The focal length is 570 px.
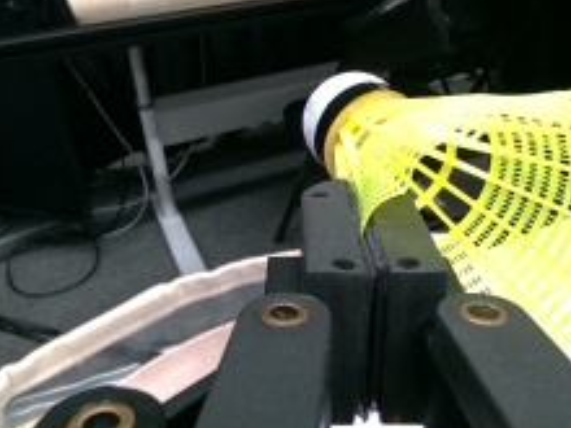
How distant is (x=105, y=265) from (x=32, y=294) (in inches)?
7.91

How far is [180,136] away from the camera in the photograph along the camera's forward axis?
5.469 ft

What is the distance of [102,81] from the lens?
69.62 inches

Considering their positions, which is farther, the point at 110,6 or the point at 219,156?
the point at 219,156

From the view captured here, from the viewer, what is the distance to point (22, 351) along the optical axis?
137.6cm

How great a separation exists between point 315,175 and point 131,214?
744 millimetres

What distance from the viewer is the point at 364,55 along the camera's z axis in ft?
3.37

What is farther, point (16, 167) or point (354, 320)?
point (16, 167)

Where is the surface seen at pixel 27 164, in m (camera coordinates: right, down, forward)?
(-0.704, -0.134, 1.580)

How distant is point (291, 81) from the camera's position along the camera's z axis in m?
1.70

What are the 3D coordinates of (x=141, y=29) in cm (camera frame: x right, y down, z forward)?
(-22.5, -29.0, 90.6)

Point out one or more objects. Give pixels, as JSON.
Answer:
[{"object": "shuttlecock", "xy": [520, 190]}]

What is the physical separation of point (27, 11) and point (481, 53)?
3.385 feet

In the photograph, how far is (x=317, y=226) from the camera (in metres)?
0.10

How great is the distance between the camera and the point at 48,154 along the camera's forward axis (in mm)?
1545

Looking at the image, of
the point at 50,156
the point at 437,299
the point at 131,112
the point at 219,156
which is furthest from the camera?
the point at 219,156

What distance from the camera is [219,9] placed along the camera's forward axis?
3.149 ft

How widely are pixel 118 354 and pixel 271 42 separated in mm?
1719
